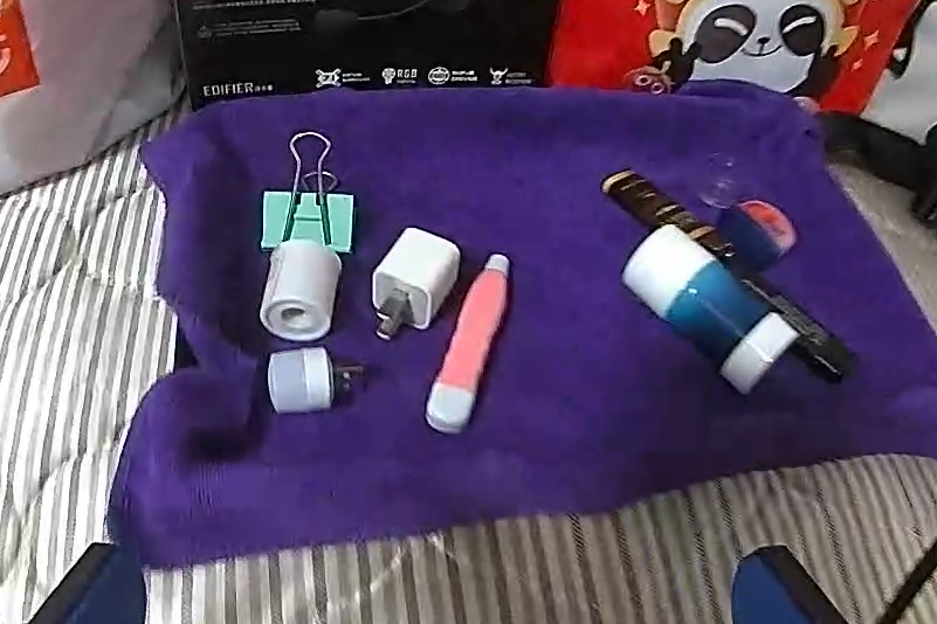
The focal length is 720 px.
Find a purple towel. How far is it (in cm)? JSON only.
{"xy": [567, 458], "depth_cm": 23.2}
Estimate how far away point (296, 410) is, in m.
0.269
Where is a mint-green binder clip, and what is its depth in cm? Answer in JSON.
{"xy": [310, 221], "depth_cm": 31.6}
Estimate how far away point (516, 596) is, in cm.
24.1
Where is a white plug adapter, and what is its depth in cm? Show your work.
Position in the image: (412, 275)
Opposite edges: (385, 336), (436, 235)
Size in pixels = sqrt((436 - 385)**2 + (336 - 235)**2) = 113 px
Real size ~ 4.7 cm
Distance = focal length * real size / size in pixels = 720 * 4.7 / 113 = 29.9 cm
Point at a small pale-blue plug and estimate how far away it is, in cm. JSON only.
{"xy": [304, 379], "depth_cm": 25.9}
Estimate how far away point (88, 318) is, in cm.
29.9
